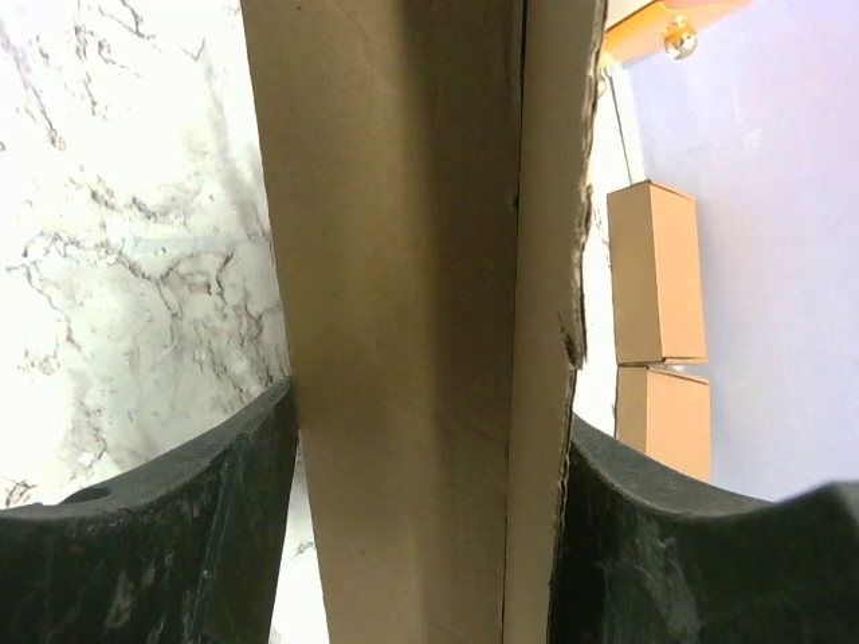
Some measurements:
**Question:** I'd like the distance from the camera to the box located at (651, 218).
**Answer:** About 51.8 cm

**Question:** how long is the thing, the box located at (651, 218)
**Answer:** About 18.0 cm

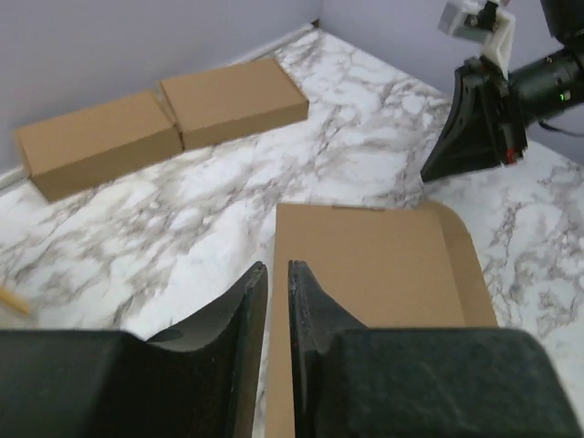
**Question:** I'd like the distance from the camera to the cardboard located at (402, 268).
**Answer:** About 35.7 cm

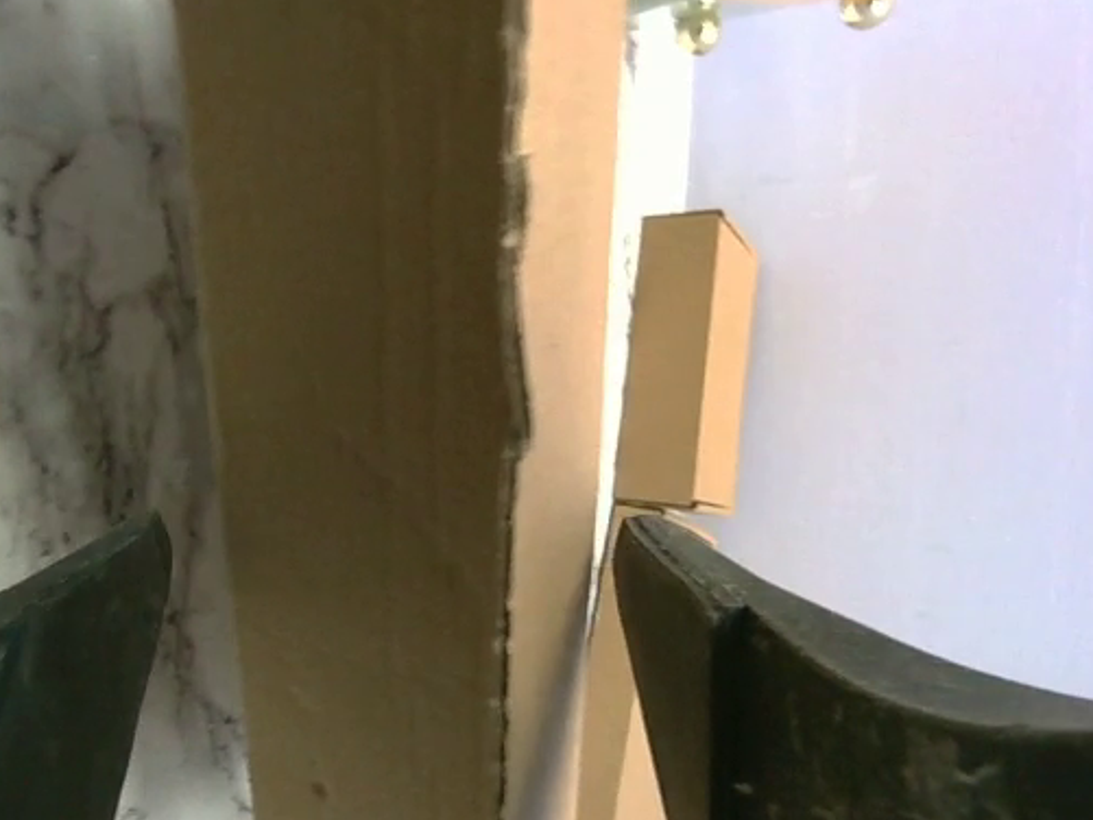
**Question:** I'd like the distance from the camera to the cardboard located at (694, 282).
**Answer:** About 52.1 cm

